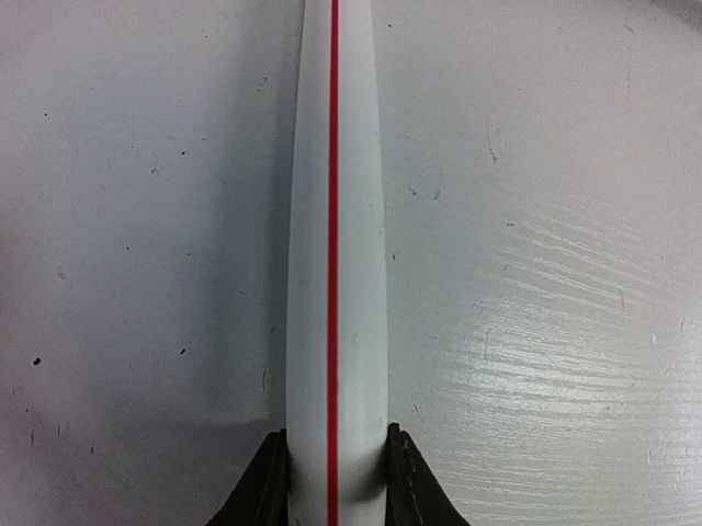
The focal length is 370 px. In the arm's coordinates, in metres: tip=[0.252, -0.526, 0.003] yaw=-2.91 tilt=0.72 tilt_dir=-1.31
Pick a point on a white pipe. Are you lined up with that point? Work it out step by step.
White pipe: pixel (362, 406)
Going straight down, the gripper lands at: (343, 442)
Offset right in the image ≈ 0.006 m
Offset up in the image ≈ 0.011 m
Image right, in the arm's axes = (cos(yaw), sin(yaw)) = (cos(-2.91), sin(-2.91)) = (-0.973, -0.230)
Image up, in the arm's axes = (-sin(yaw), cos(yaw)) = (0.230, -0.973)
Move = offset right × image right + offset up × image up = 0.006 × (-0.973, -0.230) + 0.011 × (0.230, -0.973) = (-0.003, -0.012) m
New position = tip + move = (0.252, -0.526) + (-0.003, -0.012) = (0.249, -0.538) m
Distance to move = √((-0.003)² + (-0.012)²) = 0.012 m
Lined up (within 0.02 m)? 0.012 < 0.02, so yes
